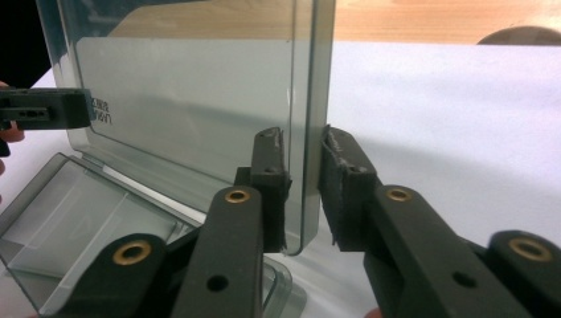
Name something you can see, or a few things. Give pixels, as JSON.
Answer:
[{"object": "lid", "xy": [200, 100]}]

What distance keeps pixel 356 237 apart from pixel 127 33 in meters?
0.174

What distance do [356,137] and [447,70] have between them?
0.217ft

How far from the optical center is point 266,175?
0.078 m

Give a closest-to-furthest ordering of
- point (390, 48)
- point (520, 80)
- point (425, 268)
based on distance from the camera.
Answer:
point (425, 268) < point (520, 80) < point (390, 48)

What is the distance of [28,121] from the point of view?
18.8 cm

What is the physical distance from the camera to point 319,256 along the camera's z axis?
0.138m

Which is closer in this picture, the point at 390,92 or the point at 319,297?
the point at 319,297

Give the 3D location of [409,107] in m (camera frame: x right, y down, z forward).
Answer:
(0.074, -0.029, 0.163)

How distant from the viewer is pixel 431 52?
0.585ft

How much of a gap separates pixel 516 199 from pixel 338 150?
0.090 m

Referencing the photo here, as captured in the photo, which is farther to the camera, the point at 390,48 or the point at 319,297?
the point at 390,48

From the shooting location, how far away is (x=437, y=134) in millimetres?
149

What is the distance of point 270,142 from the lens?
0.319 feet

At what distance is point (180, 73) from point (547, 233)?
18.1 cm

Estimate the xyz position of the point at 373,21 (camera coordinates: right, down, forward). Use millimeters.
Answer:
(81, -118, 246)

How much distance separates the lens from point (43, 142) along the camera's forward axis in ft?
1.017

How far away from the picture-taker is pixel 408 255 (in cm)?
5.5
